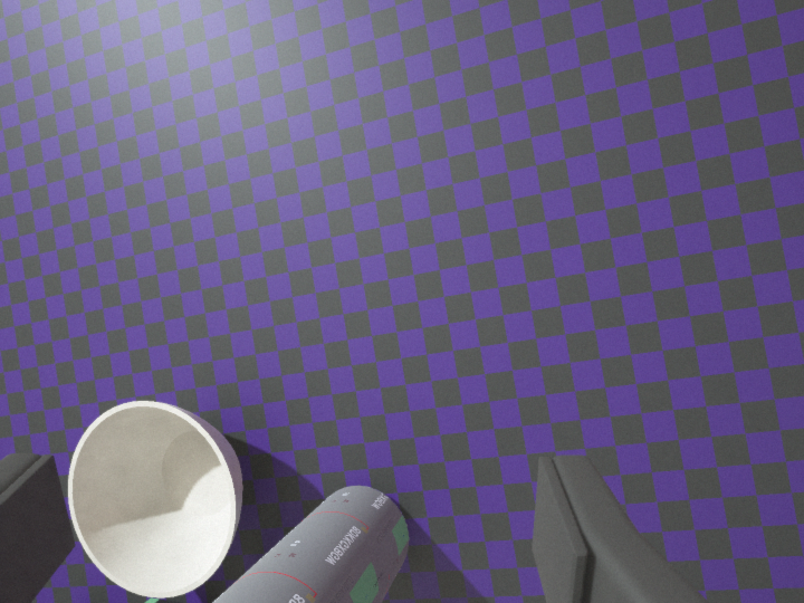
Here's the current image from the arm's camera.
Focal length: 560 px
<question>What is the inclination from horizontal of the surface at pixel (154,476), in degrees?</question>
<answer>Approx. 56°</answer>
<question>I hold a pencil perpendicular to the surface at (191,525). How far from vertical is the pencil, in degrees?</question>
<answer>Approx. 56°</answer>
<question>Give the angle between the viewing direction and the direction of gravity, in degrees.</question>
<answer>Approx. 15°</answer>
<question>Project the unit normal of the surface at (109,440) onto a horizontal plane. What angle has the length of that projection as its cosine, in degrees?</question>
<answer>Approx. 25°</answer>
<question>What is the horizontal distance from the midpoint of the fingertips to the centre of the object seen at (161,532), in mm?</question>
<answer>Approx. 165 millimeters</answer>
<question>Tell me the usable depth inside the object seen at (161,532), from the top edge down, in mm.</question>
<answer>Approx. 43 millimeters</answer>
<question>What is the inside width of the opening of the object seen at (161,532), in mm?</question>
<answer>Approx. 96 millimeters</answer>
